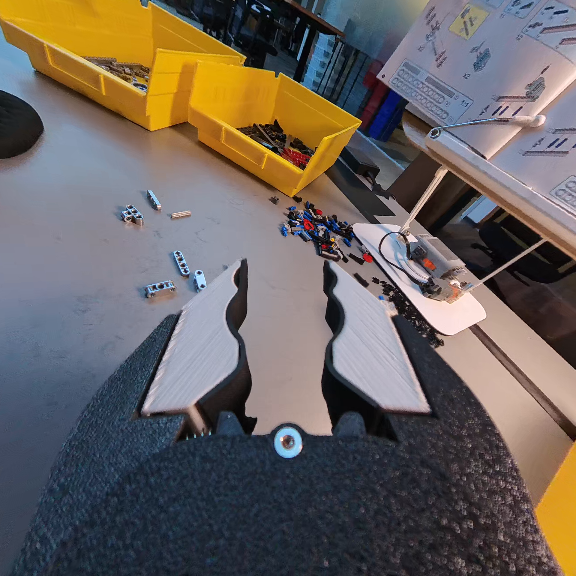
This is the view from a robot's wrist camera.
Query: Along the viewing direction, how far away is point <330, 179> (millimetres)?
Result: 526 mm
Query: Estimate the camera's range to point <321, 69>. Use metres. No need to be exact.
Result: 4.82 m
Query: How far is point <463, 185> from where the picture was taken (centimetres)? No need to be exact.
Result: 212 cm
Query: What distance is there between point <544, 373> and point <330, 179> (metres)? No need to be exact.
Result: 0.49 m
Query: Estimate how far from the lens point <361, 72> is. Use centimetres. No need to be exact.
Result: 436 cm
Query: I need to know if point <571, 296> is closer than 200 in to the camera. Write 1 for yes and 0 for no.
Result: 1
